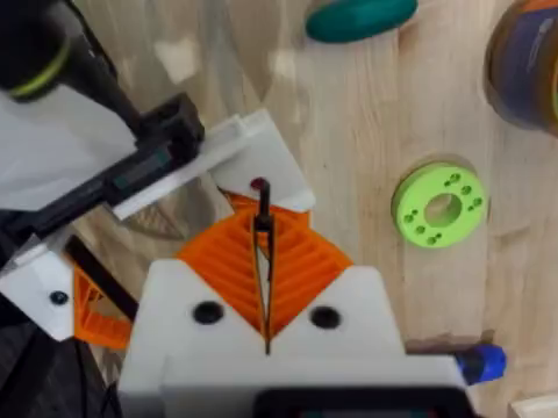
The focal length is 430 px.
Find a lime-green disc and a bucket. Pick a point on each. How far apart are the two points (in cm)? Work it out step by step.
Lime-green disc: pixel (441, 199), depth ≈ 42.8 cm
Bucket: pixel (538, 23), depth ≈ 31.2 cm
Difference in the image plane ≈ 13.0 cm
Depth difference = 42.8 - 31.2 = 11.6 cm
Distance = √(difference in the image plane² + depth difference²) = √(13.0² + 11.6²) = 17.4 cm
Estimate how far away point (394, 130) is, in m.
0.398
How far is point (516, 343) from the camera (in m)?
0.521
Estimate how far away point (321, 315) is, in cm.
14.4
